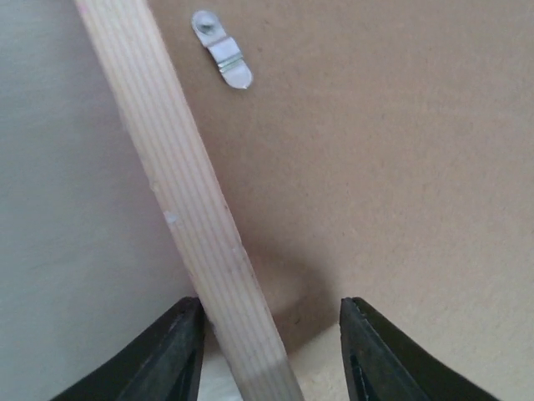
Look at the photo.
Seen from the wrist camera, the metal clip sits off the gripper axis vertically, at 0.07 m up.
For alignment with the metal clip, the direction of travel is left.
